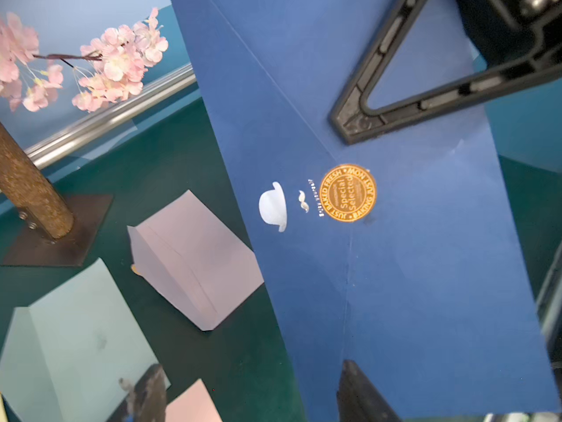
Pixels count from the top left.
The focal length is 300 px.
Which side would I find the blue envelope at column 399, row 290 on relative to my fingers, left or right?
Answer: Right
How far is the round gold seal displaced sideways from the gripper fingers?
Answer: 4 cm right
What's the along-axis gap between the gripper tips and the round gold seal?
Answer: Approximately 6 cm
